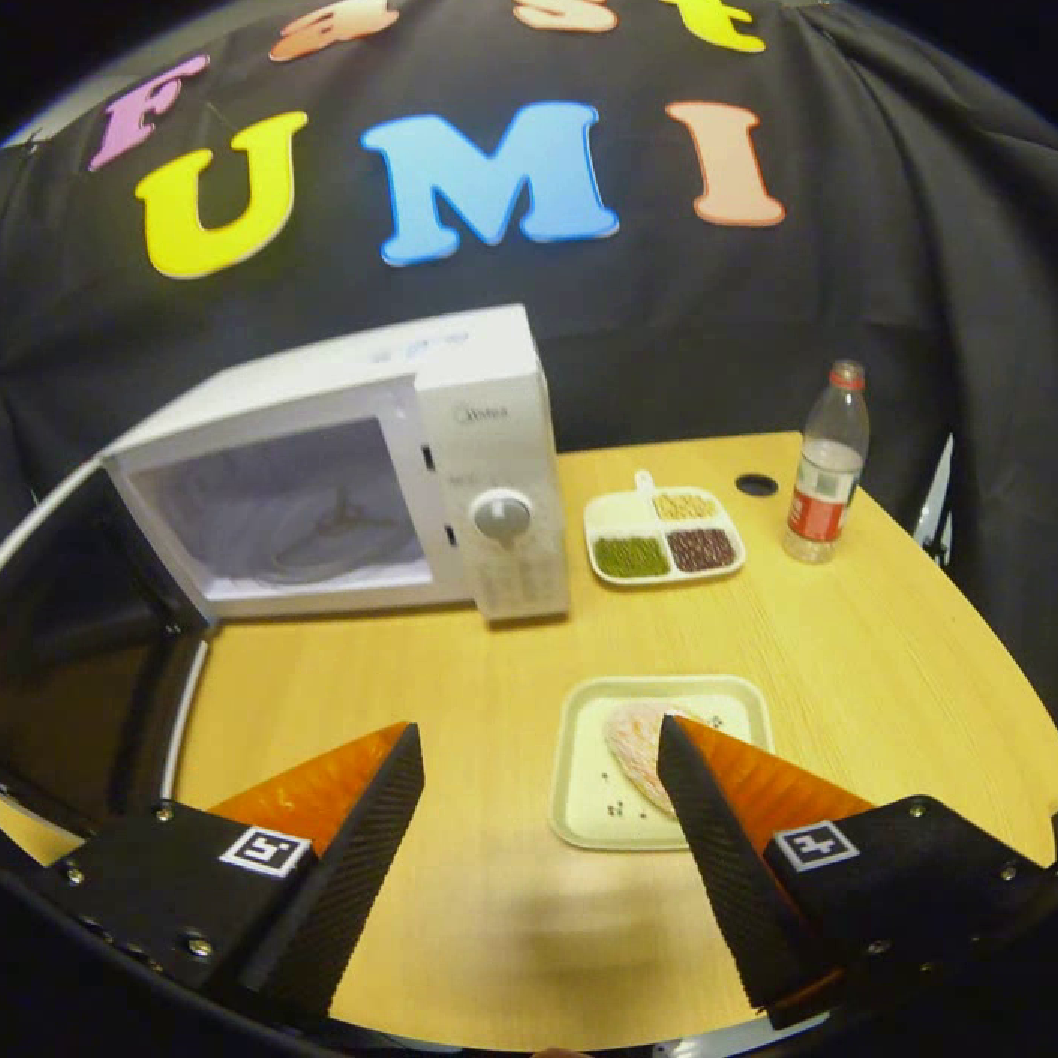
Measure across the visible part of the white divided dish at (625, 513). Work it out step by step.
Physical size ≈ 17.0 cm
Edge pixels: (585, 528), (736, 528)
Size in the image = 736 - 585 = 151 px
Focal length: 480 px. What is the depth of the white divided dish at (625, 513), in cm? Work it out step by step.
Depth = focal length × physical size / size in the image = 480 × 17.0 / 151 = 54.0 cm
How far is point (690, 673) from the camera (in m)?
0.36
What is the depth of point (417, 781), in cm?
13.0
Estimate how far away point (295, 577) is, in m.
0.42
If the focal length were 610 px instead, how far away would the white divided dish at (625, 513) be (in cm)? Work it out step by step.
Depth = focal length × physical size / size in the image = 610 × 17.0 / 151 = 68.7 cm
